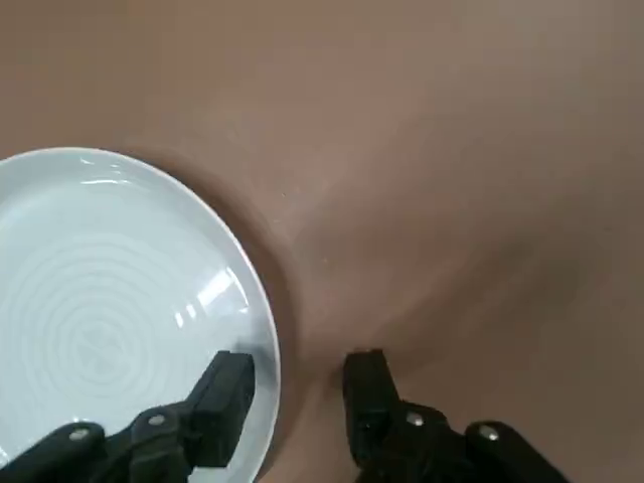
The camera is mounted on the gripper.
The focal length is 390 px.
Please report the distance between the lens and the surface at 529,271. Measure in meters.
Roughly 0.157 m.
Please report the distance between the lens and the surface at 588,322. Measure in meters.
Roughly 0.155 m.
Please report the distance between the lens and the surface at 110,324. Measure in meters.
Roughly 0.180 m.
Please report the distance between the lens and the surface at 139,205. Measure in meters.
Roughly 0.174 m.
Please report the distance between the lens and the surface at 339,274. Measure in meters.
Roughly 0.167 m.
